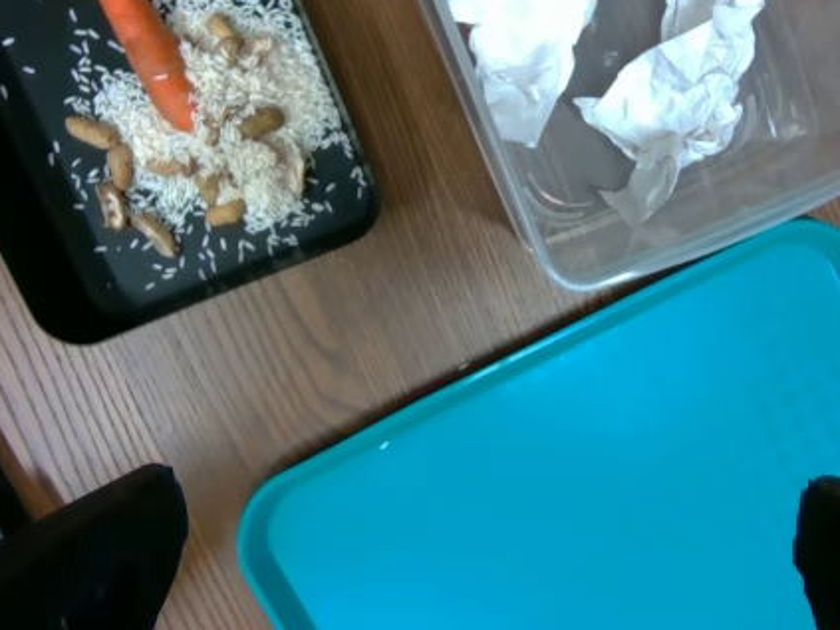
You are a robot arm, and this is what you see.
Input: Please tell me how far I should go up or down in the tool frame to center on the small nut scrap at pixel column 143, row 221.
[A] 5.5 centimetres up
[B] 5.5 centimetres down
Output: B
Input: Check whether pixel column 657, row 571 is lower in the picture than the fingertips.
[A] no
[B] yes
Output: B
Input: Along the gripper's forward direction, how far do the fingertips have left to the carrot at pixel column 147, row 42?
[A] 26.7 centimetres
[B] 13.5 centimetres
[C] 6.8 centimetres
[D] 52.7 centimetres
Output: A
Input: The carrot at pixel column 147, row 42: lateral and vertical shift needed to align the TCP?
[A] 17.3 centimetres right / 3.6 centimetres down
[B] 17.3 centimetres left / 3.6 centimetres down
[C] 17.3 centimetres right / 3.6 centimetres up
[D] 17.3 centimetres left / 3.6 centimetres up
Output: D
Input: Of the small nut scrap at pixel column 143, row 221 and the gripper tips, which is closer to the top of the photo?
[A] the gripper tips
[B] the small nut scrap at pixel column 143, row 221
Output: B
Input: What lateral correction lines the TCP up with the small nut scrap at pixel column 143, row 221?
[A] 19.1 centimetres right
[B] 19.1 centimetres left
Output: B
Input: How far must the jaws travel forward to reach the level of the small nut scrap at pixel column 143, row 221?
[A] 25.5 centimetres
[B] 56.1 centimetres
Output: A
